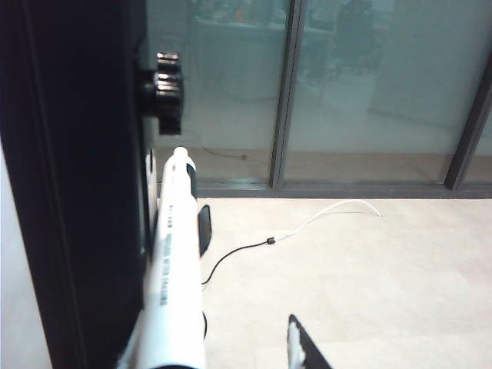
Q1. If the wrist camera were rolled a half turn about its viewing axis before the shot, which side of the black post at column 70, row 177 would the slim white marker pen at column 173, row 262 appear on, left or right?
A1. left

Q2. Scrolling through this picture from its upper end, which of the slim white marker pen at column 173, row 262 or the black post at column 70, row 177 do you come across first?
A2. the black post

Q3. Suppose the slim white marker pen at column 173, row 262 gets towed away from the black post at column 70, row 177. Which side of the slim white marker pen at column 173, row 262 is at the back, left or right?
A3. left

